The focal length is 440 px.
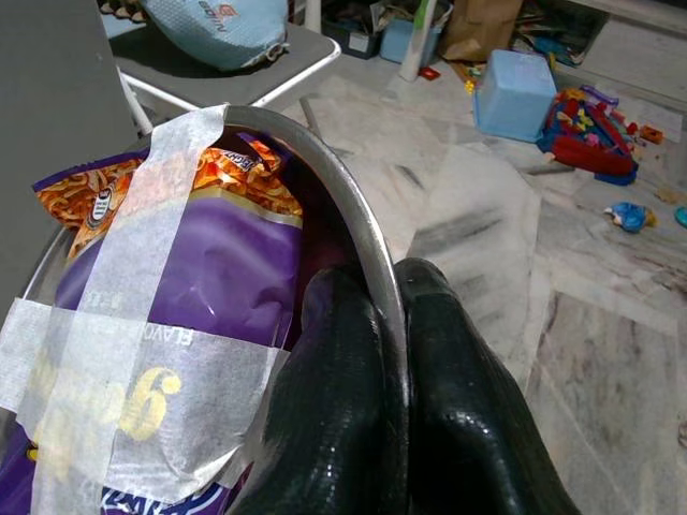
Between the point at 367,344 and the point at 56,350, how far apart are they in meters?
0.10

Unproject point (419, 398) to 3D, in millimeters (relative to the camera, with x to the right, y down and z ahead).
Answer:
(11, 21, 63)

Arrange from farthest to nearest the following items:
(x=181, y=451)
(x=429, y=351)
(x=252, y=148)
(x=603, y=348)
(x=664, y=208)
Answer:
1. (x=664, y=208)
2. (x=603, y=348)
3. (x=252, y=148)
4. (x=181, y=451)
5. (x=429, y=351)

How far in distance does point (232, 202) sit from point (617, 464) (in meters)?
1.03

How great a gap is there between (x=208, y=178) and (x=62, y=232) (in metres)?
0.09

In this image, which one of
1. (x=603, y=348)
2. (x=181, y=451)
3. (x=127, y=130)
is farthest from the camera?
(x=603, y=348)

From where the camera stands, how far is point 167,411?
0.10 m

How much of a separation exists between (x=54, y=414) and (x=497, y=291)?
1066 millimetres

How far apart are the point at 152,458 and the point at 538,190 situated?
4.648 feet

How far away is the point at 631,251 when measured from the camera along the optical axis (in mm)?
1221

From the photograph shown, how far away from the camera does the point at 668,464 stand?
86.7 cm

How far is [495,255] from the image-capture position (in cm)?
114.5

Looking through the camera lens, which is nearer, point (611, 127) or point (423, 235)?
point (423, 235)

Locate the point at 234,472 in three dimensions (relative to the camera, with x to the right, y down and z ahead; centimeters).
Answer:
(-2.5, 5.1, 10.0)

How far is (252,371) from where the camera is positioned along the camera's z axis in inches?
4.15

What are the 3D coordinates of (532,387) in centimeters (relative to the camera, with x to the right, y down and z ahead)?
(40.6, 28.8, 92.8)

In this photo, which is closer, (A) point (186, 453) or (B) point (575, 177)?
(A) point (186, 453)

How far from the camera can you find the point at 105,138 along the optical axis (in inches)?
18.54

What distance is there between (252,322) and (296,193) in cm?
4.0

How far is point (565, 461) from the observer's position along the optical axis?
842 millimetres

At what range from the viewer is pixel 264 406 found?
107mm

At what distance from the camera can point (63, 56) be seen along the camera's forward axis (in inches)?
15.36

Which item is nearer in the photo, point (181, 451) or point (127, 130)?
point (181, 451)
